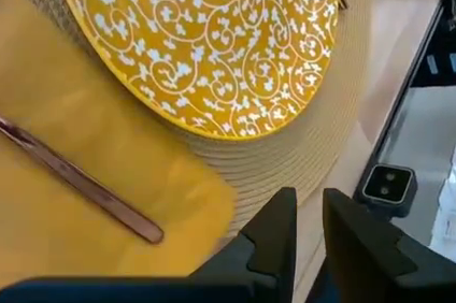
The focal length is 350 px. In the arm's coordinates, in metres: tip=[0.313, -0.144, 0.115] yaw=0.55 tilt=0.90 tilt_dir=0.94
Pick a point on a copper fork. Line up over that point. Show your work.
Copper fork: pixel (87, 184)
Where the gripper would land: (136, 172)
Error right in the image ~ -0.023 m
Error up in the image ~ -0.003 m
Image right, in the arm's axes = (cos(yaw), sin(yaw)) = (cos(0.55), sin(0.55)) = (0.853, 0.523)
Image up, in the arm's axes = (-sin(yaw), cos(yaw)) = (-0.523, 0.853)
Move = error right * image right + error up * image up = -0.023 * (0.853, 0.523) + (-0.003) * (-0.523, 0.853) = (-0.018, -0.015) m
Goal = tip + move = (0.313, -0.144) + (-0.018, -0.015) = (0.295, -0.159) m
Distance to move = sqrt((-0.018)**2 + (-0.015)**2) = 0.023 m
Already lined up (within 0.02 m)? 0.023 >= 0.02, so no
